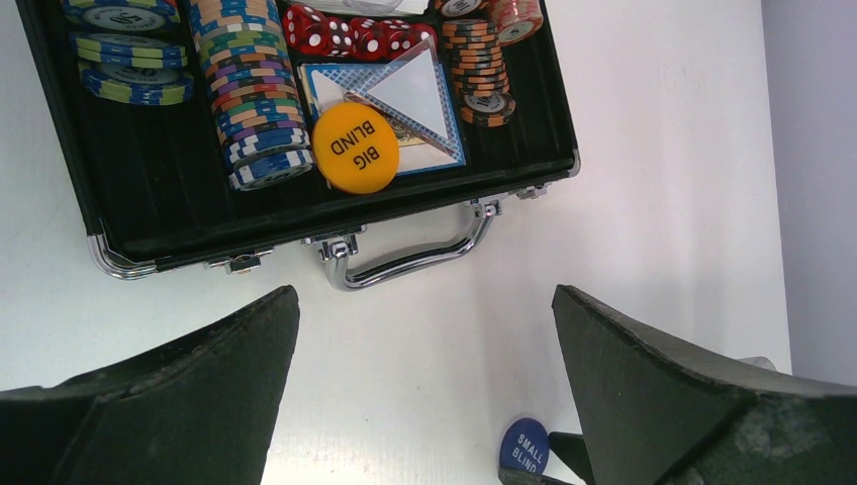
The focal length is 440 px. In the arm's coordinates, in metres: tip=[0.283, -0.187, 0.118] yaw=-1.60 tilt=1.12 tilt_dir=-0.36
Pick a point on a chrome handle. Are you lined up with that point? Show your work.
Chrome handle: pixel (349, 280)
Spot straight below the gripper: (314, 298)
Error right in the picture ≈ 0.020 m
Error up in the picture ≈ 0.011 m
Picture right, in the arm's axes = (cos(yaw), sin(yaw)) = (cos(-1.60), sin(-1.60)) = (-0.029, -1.000)
Picture up, in the arm's axes = (-sin(yaw), cos(yaw)) = (1.000, -0.029)
Move = error right × picture right + error up × picture up = 0.020 × (-0.029, -1.000) + 0.011 × (1.000, -0.029) = (0.010, -0.020) m
Goal = tip + move = (0.283, -0.187) + (0.010, -0.020) = (0.293, -0.207) m
Distance to move = √(0.010² + (-0.020)²) = 0.022 m
Lined up (within 0.02 m)? 0.022 ≥ 0.02, so no
